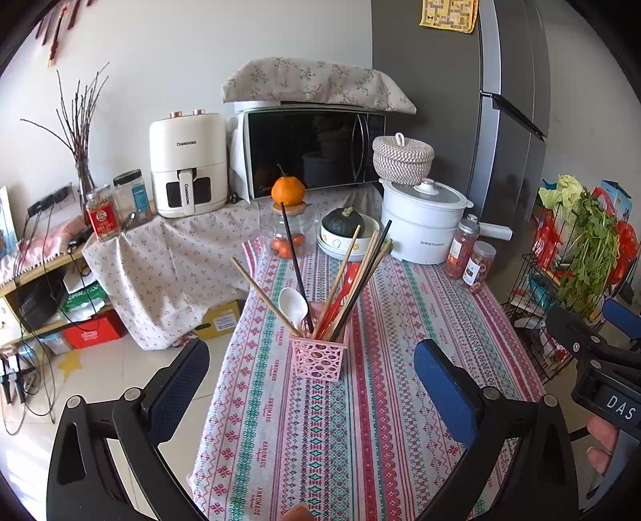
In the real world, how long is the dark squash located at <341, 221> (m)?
0.106 m
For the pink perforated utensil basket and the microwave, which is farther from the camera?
the microwave
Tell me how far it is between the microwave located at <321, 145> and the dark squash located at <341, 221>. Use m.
0.261 m
